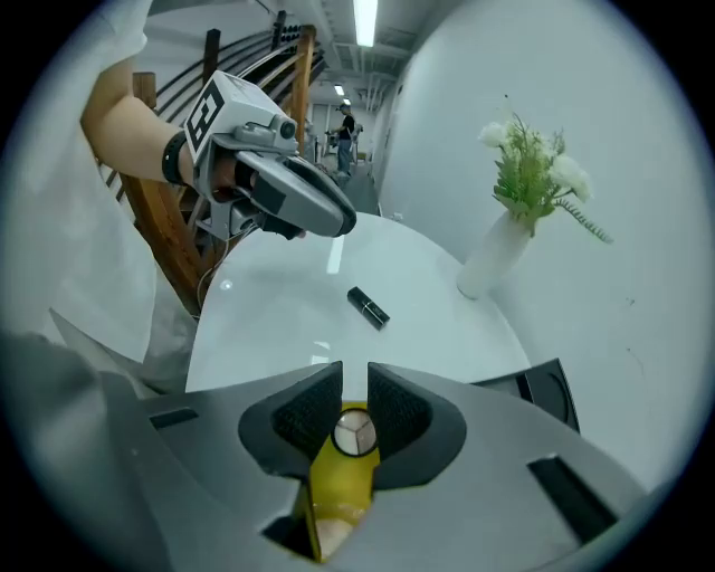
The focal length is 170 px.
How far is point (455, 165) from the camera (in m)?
0.587
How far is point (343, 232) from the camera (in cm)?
13.4
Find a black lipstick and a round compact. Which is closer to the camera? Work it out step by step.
Black lipstick: at (368, 308), depth ≈ 24.1 cm
Round compact: at (355, 435), depth ≈ 13.0 cm
Compare the depths: 13.0 < 24.1
Closer to the camera: round compact
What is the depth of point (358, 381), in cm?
18.7
